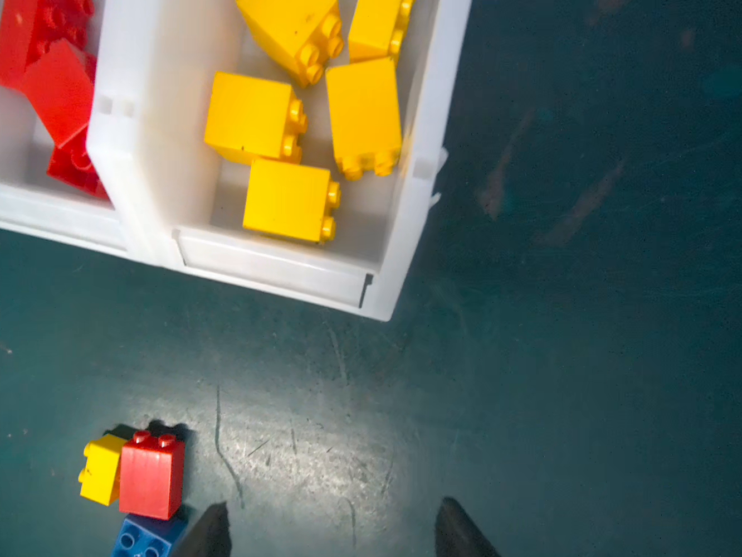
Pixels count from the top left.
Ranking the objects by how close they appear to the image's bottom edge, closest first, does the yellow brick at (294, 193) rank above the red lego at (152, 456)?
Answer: no
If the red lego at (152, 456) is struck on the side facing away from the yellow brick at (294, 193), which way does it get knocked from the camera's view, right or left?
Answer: right
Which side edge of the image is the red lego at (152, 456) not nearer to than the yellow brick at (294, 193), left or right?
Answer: right
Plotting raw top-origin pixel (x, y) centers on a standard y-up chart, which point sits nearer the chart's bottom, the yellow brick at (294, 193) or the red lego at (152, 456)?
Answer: the yellow brick
